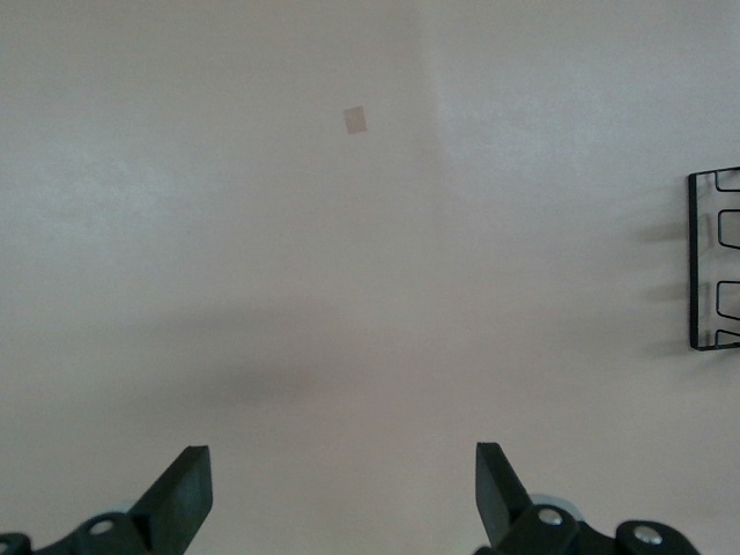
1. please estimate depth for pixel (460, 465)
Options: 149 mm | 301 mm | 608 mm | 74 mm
608 mm
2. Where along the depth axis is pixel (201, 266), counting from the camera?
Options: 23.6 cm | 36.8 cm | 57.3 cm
57.3 cm
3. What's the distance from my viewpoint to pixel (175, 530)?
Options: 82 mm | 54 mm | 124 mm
124 mm
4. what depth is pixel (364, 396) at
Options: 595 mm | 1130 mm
595 mm
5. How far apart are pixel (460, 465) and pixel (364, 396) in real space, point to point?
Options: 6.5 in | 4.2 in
6.5 in
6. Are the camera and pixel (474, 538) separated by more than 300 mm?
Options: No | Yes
Yes
